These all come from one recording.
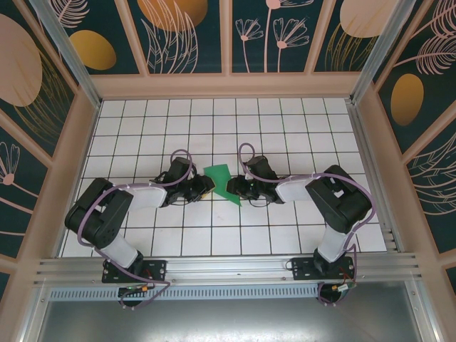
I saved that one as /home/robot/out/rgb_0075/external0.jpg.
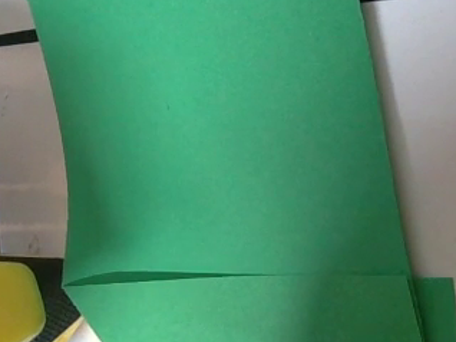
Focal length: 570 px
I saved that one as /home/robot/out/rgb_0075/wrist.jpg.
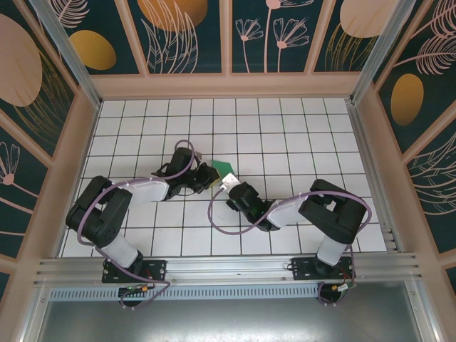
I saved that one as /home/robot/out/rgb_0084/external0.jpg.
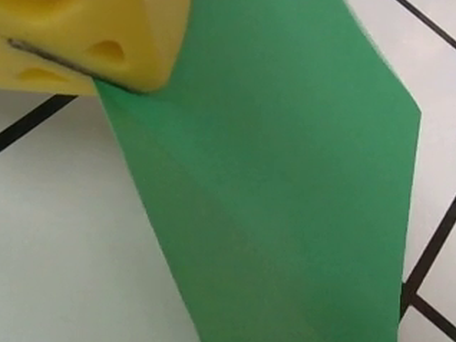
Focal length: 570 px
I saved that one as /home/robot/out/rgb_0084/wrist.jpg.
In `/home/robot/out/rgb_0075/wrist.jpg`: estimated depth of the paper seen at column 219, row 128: 0.111 m
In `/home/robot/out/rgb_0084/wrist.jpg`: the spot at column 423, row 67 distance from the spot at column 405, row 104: 0.023 m
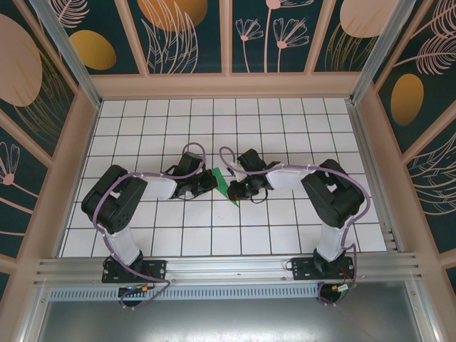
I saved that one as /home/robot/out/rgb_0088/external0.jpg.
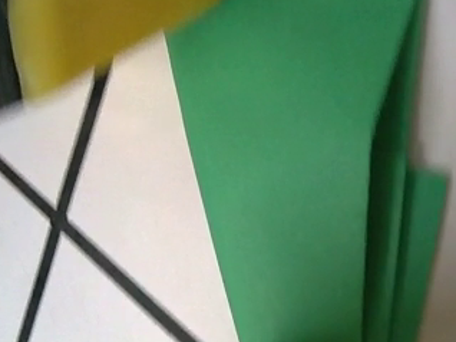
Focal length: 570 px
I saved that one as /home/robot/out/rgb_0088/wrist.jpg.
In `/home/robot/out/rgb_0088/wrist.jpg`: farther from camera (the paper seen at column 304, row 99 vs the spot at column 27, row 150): The spot at column 27, row 150
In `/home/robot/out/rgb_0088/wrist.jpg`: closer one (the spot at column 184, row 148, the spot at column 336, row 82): The spot at column 336, row 82
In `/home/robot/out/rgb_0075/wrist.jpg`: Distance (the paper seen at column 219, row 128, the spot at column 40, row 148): 0.092 m
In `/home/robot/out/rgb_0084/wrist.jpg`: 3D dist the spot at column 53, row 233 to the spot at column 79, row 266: 0.010 m
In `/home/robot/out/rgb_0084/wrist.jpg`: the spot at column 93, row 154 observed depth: 0.140 m
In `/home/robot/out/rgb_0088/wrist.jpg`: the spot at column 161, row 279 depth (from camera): 0.110 m
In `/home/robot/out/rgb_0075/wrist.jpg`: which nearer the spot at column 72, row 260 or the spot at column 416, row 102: The spot at column 416, row 102
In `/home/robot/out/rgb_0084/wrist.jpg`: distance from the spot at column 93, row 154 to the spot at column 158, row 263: 0.032 m
